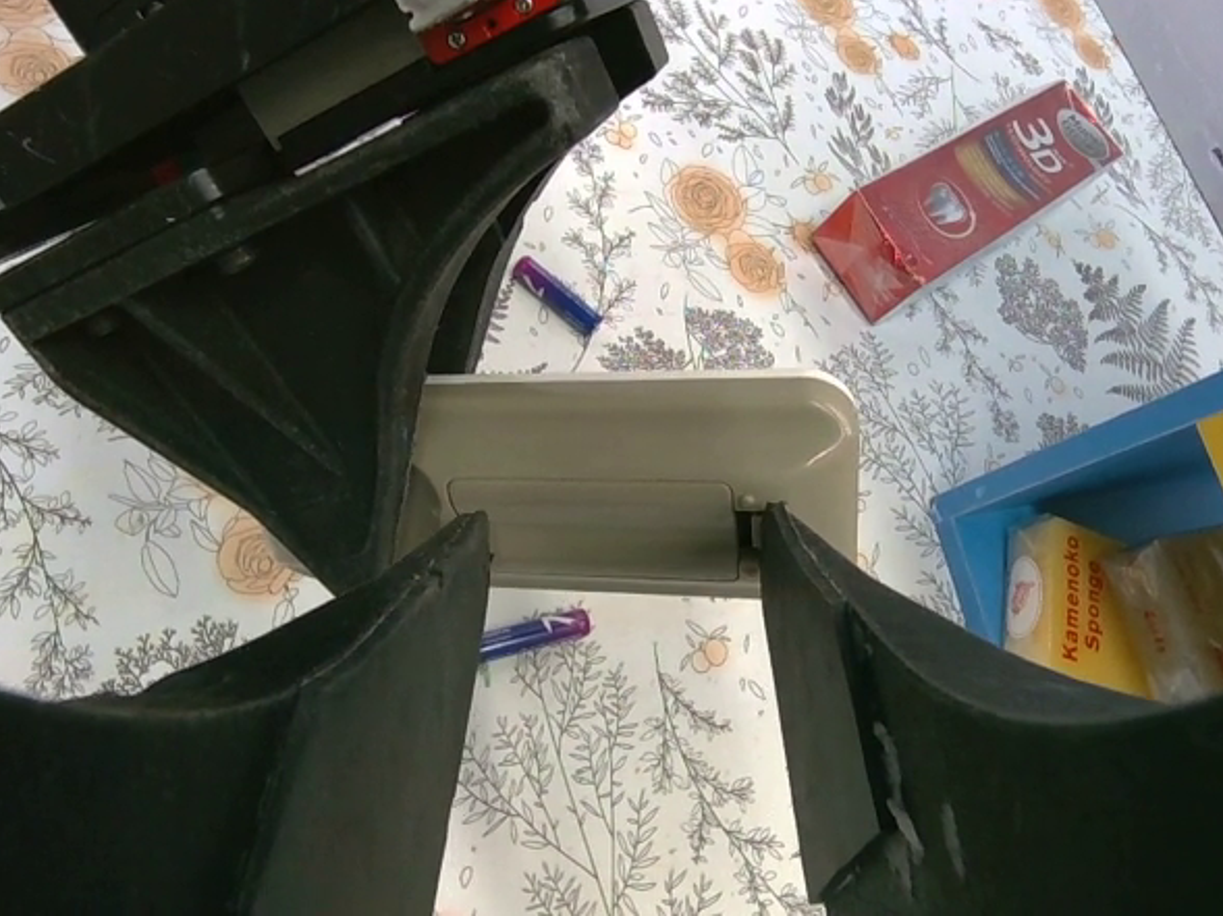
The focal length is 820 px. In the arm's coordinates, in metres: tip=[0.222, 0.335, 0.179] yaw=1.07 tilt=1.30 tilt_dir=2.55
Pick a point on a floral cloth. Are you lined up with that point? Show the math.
Floral cloth: pixel (623, 790)
Spot straight below the gripper: (617, 537)
Gap right in the picture ≈ 0.051 m
Gap up in the picture ≈ -0.044 m
Picture right, in the arm's axes = (cos(yaw), sin(yaw)) = (cos(1.07), sin(1.07)) = (0.480, 0.877)
Picture up, in the arm's axes = (-sin(yaw), cos(yaw)) = (-0.877, 0.480)
Move = gap right × picture right + gap up × picture up = 0.051 × (0.480, 0.877) + (-0.044) × (-0.877, 0.480) = (0.063, 0.024) m
Target = tip + move = (0.222, 0.335) + (0.063, 0.024) = (0.285, 0.359) m
Length of the move = √(0.063² + 0.024²) = 0.067 m
Lined up (within 0.02 m)? 0.067 ≥ 0.02, so no
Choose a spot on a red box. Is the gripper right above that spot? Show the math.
Red box: pixel (947, 204)
Spot straight below the gripper: (617, 537)
Gap right in the picture ≈ 0.197 m
Gap up in the picture ≈ 0.214 m
Picture right, in the arm's axes = (cos(yaw), sin(yaw)) = (cos(1.07), sin(1.07)) = (0.480, 0.877)
Picture up, in the arm's axes = (-sin(yaw), cos(yaw)) = (-0.877, 0.480)
Move = gap right × picture right + gap up × picture up = 0.197 × (0.480, 0.877) + 0.214 × (-0.877, 0.480) = (-0.093, 0.275) m
Target = tip + move = (0.222, 0.335) + (-0.093, 0.275) = (0.129, 0.610) m
Length of the move = √((-0.093)² + 0.275²) = 0.290 m
Lined up (within 0.02 m)? 0.290 ≥ 0.02, so no
